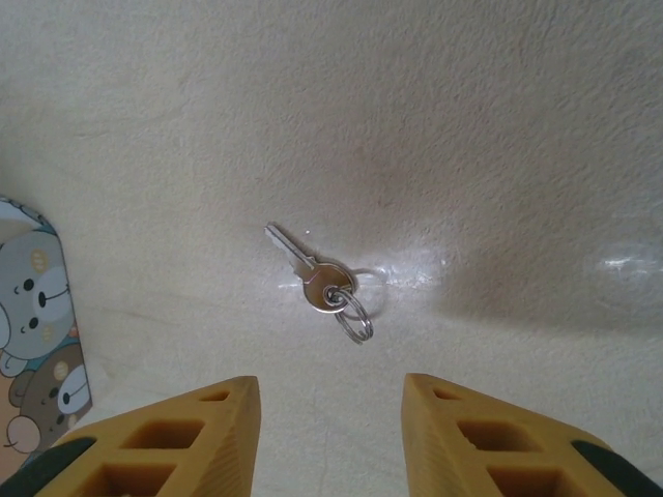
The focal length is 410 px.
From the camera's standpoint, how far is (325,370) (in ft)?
0.433

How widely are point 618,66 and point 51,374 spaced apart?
0.704 feet

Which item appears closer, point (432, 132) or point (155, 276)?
point (432, 132)

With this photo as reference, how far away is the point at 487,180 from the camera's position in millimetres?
85

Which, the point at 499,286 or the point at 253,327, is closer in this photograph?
the point at 499,286

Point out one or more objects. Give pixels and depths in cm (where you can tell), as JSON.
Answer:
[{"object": "small split ring", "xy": [355, 316]}, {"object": "key", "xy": [311, 271], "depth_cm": 11.4}]

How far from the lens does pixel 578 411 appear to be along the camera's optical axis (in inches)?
4.11

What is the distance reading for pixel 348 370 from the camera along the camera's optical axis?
12.8 centimetres

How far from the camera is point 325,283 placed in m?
0.114

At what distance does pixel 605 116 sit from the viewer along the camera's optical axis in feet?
0.238

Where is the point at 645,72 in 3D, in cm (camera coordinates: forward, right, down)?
(6.8, 5.3, -2.9)

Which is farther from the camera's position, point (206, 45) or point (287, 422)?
point (287, 422)

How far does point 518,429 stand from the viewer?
0.070m

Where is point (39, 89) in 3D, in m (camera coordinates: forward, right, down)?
(0.119, -0.085, -0.046)

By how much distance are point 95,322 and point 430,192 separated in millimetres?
151

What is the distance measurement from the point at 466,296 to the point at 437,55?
56 millimetres

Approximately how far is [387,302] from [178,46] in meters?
0.083

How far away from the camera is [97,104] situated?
0.114m
